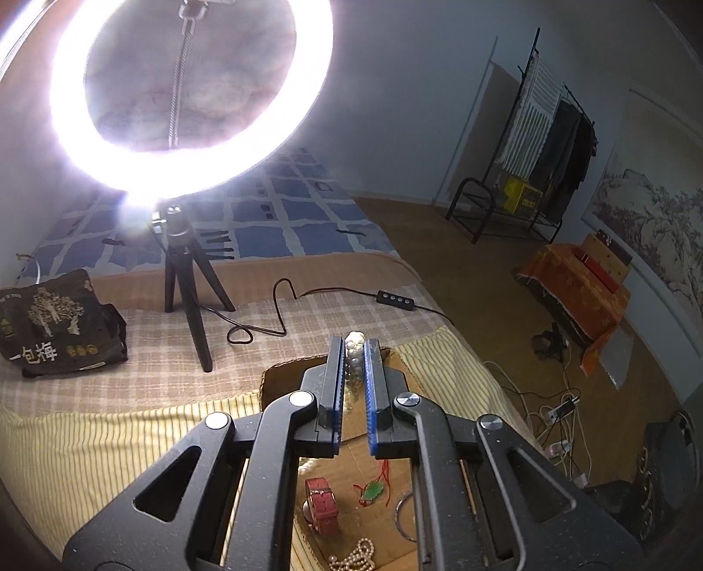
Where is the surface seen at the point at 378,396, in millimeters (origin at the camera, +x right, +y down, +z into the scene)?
(9, 39, 83)

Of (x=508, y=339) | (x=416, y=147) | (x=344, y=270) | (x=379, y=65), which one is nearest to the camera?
(x=344, y=270)

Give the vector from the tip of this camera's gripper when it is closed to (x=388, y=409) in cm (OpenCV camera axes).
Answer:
(1.2, 0.7, -5.3)

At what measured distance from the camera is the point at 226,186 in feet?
2.487

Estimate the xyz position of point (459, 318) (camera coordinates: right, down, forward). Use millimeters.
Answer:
(449, 172, 1063)

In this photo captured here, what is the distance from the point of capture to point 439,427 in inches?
2.59

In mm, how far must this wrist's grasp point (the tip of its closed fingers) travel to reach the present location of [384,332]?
314

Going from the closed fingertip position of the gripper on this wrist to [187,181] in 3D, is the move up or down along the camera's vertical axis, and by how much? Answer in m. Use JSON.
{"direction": "up", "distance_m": 0.122}

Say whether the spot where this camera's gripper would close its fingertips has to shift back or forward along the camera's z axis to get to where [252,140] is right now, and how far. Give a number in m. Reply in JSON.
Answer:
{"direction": "forward", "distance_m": 0.078}

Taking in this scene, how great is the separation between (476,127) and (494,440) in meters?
2.291

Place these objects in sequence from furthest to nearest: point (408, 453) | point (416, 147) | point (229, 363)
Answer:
point (416, 147) > point (229, 363) > point (408, 453)

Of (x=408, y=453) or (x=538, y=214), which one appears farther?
(x=538, y=214)

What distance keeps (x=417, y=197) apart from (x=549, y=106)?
136.7cm

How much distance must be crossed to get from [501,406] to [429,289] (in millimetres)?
848

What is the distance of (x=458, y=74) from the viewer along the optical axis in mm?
1391

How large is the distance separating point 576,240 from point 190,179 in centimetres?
340.8

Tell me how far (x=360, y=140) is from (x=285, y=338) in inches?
60.12

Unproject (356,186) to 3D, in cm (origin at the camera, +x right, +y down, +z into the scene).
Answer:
(2.9, -61.3, 177.9)

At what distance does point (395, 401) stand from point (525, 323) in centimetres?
137.9

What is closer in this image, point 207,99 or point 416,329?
point 207,99

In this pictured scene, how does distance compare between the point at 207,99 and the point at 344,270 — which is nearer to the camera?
the point at 207,99

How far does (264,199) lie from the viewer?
0.743m

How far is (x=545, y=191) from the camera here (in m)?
1.818

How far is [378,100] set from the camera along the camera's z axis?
1400 millimetres

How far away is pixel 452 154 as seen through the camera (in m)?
1.859

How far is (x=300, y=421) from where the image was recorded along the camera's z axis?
0.237 feet

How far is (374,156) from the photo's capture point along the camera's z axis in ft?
5.482
